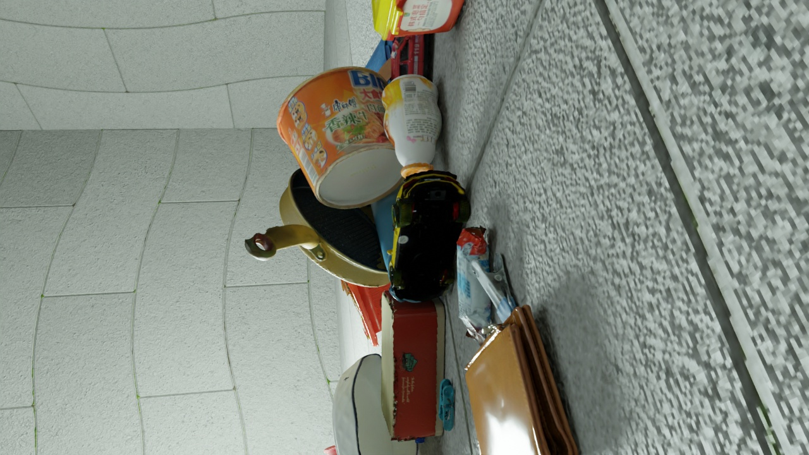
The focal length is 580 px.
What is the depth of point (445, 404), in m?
0.63
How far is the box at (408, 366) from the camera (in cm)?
69.8
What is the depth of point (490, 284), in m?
0.44
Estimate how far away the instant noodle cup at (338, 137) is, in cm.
70.2
